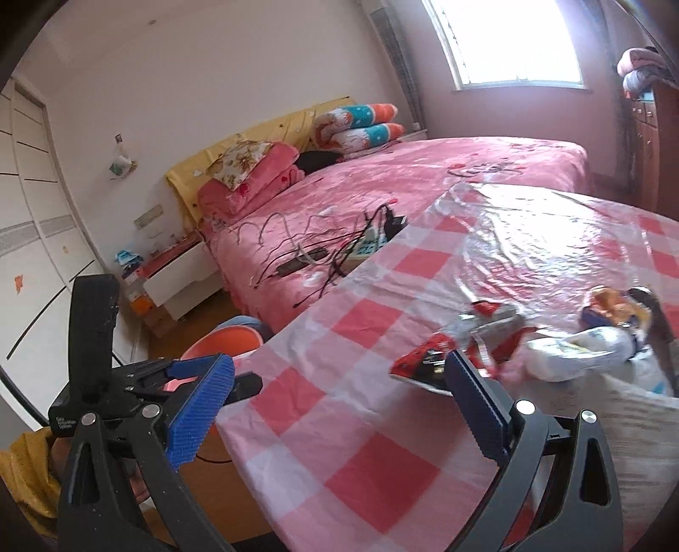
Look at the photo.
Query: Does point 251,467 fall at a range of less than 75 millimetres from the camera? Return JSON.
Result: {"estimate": false}
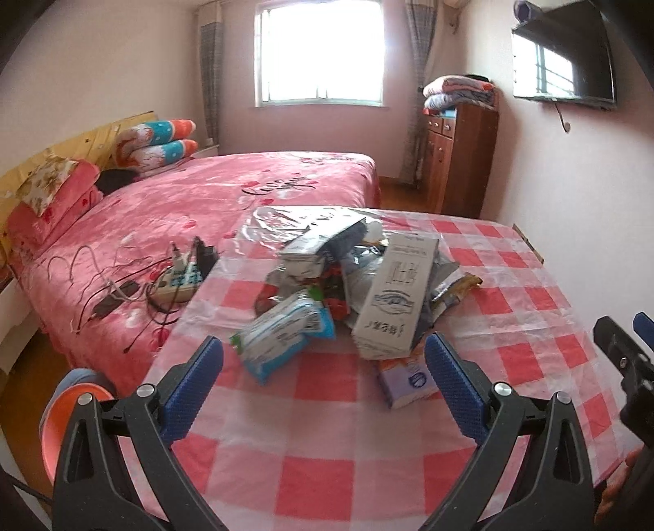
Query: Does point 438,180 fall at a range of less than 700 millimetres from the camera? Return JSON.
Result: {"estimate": false}
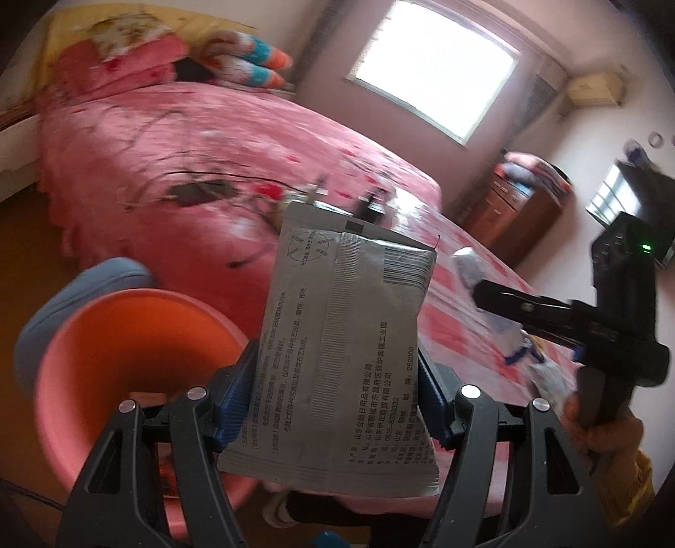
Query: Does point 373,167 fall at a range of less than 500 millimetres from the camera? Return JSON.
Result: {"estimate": false}
